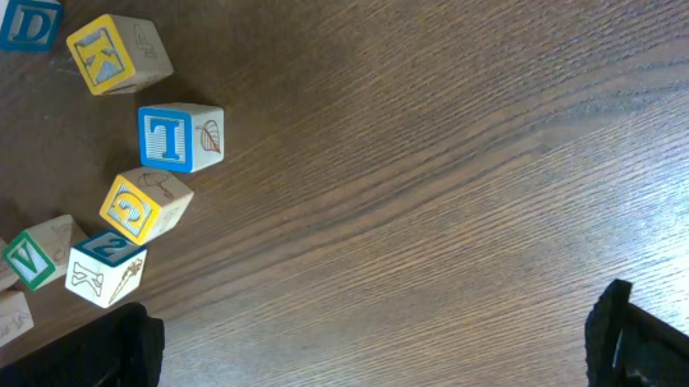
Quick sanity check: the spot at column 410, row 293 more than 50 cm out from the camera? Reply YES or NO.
NO.
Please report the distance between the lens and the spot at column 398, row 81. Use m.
Maybe 0.201 m.
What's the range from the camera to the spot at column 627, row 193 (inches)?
Roughly 7.4 in from the viewpoint.
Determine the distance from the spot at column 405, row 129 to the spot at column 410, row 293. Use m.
That's roughly 0.091 m.
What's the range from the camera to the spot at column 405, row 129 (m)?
0.206 m or so.
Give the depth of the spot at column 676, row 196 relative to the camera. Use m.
That's 0.184 m.
